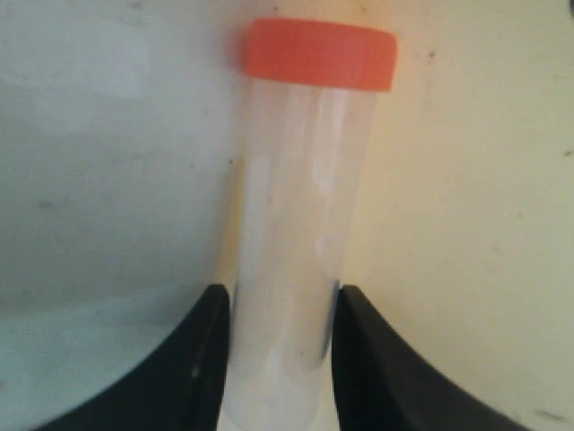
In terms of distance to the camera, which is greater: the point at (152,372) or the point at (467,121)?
The point at (467,121).
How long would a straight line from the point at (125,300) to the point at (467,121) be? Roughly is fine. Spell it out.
Nine centimetres.
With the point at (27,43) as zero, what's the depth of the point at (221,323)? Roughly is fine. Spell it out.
Two centimetres.
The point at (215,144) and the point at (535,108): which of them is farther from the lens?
The point at (215,144).
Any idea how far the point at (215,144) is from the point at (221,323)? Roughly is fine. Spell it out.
Four centimetres.
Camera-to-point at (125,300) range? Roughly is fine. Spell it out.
Eleven centimetres.
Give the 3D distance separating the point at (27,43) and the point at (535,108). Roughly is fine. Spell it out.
Ten centimetres.
